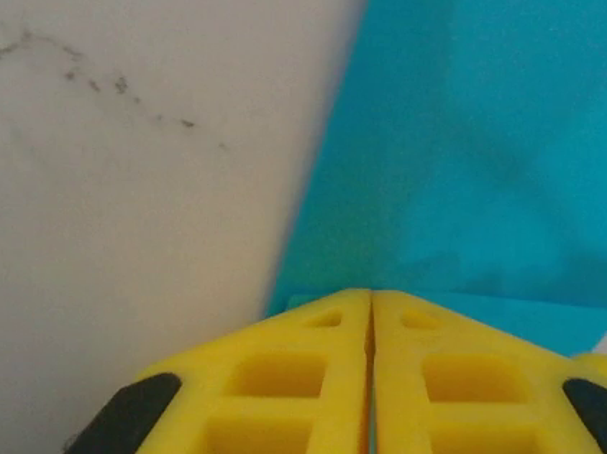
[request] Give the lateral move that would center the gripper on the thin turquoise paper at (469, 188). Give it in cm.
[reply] right by 1.8 centimeters
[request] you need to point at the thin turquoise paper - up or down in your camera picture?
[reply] up
